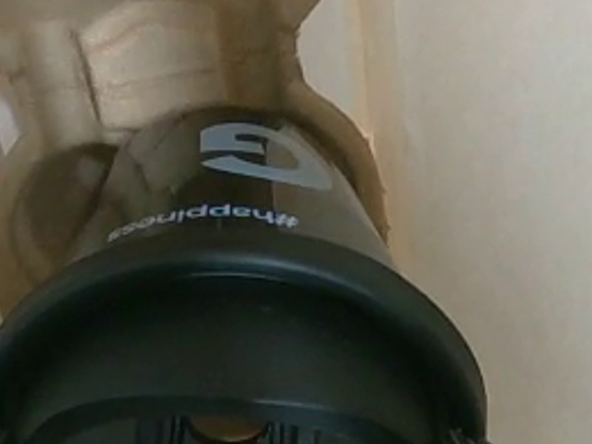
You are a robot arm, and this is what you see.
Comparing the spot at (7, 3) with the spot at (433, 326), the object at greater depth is the spot at (7, 3).
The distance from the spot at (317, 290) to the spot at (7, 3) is 4.5 inches.
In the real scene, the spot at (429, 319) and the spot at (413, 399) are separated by 0.5 inches, point to point.
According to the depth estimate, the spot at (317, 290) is 5.4 inches from the camera.
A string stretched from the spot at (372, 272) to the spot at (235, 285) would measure 0.8 inches.
